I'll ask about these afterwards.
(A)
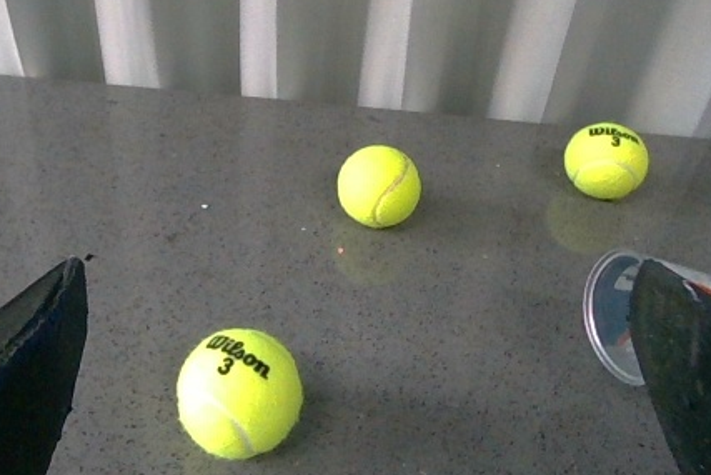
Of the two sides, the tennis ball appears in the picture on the left.
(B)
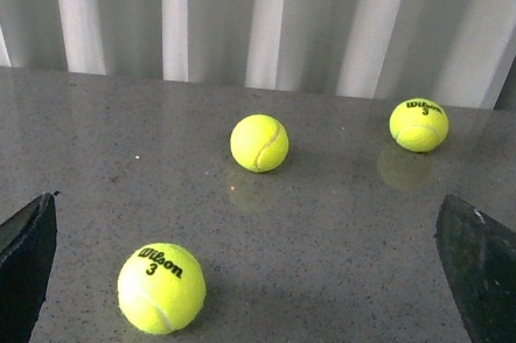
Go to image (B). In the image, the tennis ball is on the left.
